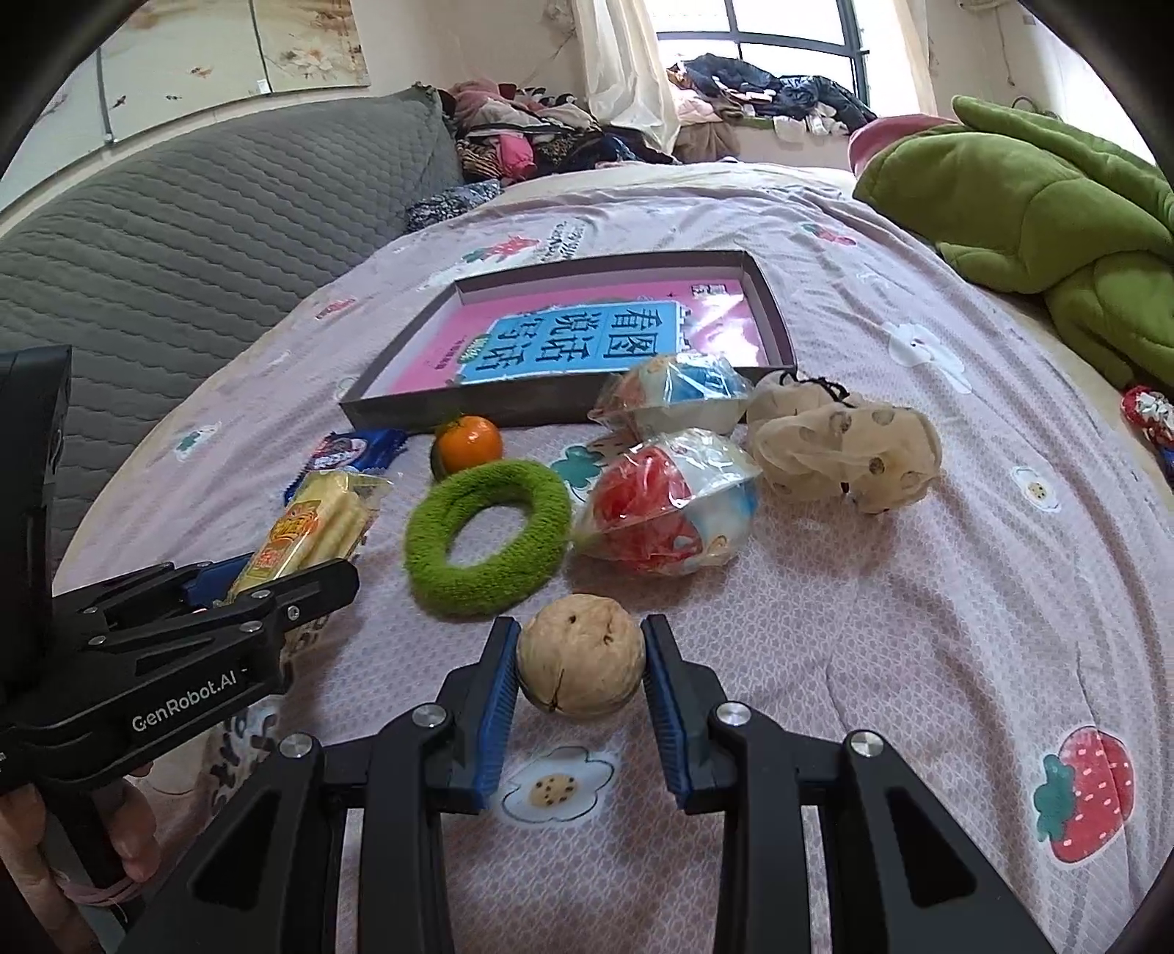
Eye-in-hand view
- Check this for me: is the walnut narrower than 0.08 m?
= yes
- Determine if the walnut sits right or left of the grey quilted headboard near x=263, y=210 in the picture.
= right
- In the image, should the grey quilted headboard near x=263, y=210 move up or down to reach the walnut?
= down
